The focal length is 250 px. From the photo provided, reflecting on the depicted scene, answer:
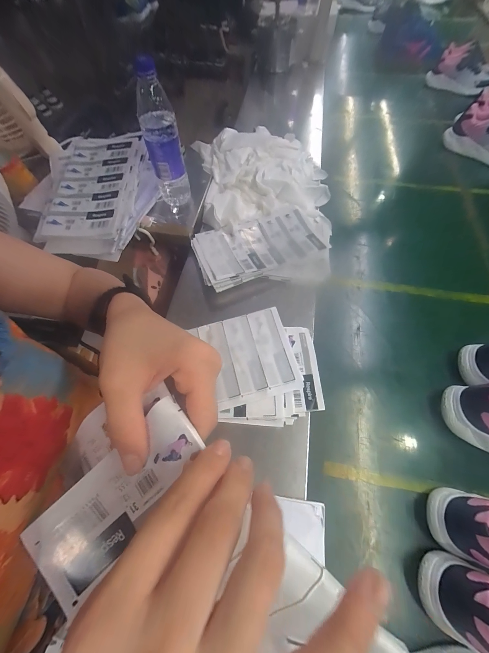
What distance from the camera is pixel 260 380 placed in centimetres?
38.8

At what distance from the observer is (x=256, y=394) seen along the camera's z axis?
1.243 feet

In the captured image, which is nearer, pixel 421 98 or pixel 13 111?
pixel 13 111

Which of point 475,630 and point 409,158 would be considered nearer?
point 475,630

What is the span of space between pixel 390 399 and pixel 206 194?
0.566 metres

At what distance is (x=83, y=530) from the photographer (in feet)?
0.541

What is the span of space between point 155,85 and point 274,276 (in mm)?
352

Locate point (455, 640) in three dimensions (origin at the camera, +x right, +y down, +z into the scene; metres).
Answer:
(0.238, 0.355, 0.287)

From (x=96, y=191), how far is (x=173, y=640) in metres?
0.585

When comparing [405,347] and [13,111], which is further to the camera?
[13,111]

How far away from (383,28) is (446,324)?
1.603 meters

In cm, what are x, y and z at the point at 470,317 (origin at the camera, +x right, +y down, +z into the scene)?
(43.0, -1.7, 48.2)

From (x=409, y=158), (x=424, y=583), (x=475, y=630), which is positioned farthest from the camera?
(x=409, y=158)

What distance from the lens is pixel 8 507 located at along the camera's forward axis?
6.05 inches

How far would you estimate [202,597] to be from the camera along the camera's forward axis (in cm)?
8.8

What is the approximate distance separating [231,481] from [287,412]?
0.834 feet

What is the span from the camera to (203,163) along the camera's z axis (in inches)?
24.59

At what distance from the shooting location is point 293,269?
0.489 meters

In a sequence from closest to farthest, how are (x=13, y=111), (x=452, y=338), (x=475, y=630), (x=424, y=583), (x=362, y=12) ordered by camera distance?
(x=475, y=630), (x=424, y=583), (x=452, y=338), (x=13, y=111), (x=362, y=12)

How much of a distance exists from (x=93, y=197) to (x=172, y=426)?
1.614 ft

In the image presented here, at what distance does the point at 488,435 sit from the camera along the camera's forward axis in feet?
1.151

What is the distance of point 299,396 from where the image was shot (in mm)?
384

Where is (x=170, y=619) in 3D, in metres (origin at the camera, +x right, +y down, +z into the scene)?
(-0.024, 0.095, 0.083)
